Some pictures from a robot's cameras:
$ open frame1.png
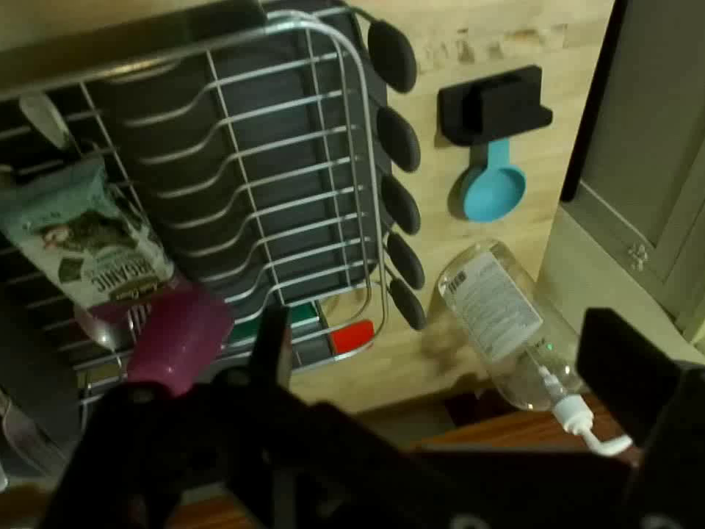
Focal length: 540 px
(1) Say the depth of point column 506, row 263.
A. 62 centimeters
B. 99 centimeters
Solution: A
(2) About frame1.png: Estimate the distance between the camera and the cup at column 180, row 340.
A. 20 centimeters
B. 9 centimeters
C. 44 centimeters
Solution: C
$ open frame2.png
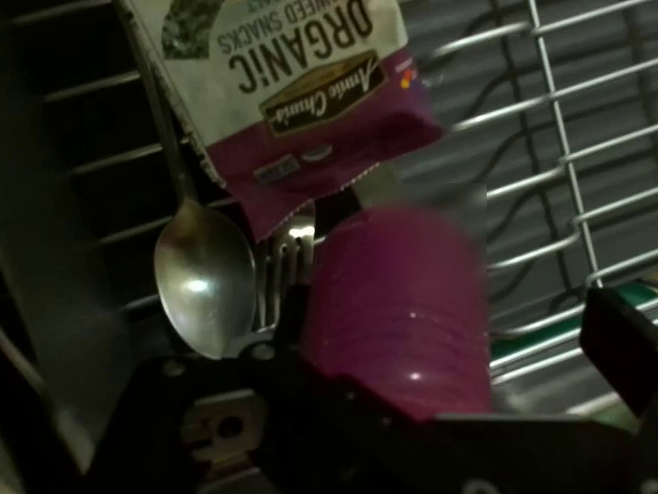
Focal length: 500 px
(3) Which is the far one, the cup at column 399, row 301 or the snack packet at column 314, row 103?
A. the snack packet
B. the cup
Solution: A
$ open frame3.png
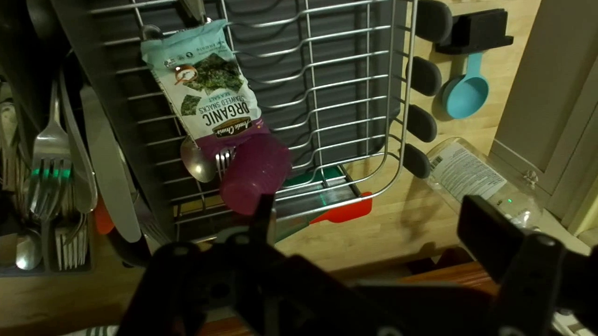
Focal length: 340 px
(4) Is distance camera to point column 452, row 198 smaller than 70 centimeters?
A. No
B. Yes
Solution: B
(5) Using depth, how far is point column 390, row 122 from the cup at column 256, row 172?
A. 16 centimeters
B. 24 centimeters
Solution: B
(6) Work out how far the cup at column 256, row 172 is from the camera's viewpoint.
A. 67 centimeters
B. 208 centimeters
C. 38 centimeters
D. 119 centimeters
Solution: C
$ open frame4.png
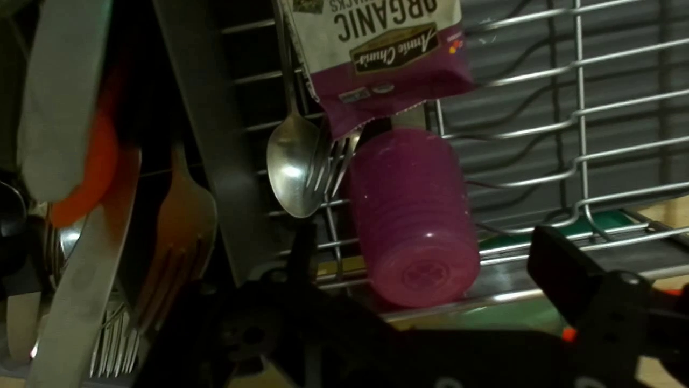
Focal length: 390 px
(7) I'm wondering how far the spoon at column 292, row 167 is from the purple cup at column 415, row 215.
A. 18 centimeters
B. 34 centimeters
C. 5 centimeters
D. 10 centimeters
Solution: D
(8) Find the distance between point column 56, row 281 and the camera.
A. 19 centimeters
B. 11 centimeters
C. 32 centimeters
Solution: C
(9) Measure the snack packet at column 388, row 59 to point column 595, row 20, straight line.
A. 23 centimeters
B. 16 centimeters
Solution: B
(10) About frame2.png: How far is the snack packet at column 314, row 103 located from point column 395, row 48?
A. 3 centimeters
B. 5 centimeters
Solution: A
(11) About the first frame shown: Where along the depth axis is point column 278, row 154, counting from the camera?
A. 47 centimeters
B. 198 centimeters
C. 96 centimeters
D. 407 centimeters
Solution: A
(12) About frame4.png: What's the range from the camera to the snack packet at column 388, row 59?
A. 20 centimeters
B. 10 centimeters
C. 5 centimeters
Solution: A
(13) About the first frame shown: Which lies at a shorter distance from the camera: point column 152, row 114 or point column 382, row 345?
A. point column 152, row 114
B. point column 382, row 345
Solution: A
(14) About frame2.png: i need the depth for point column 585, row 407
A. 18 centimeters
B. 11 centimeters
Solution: A
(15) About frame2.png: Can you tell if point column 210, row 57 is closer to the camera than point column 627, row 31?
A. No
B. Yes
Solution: B
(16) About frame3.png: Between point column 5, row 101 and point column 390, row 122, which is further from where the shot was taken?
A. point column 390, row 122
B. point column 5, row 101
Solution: A
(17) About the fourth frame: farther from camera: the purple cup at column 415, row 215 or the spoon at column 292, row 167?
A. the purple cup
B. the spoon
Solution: B
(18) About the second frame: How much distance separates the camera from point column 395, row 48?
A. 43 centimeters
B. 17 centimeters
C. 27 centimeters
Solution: B
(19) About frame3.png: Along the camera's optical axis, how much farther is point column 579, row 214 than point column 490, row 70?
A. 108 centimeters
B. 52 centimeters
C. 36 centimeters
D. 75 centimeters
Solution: C
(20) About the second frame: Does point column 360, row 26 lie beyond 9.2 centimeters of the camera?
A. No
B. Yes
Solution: B
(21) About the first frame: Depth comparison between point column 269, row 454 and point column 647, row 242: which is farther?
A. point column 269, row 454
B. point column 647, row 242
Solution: B
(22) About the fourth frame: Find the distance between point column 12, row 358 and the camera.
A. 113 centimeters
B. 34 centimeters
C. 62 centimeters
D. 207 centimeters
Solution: B
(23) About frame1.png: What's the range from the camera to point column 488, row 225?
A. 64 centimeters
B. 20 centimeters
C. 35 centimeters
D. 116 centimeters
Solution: A
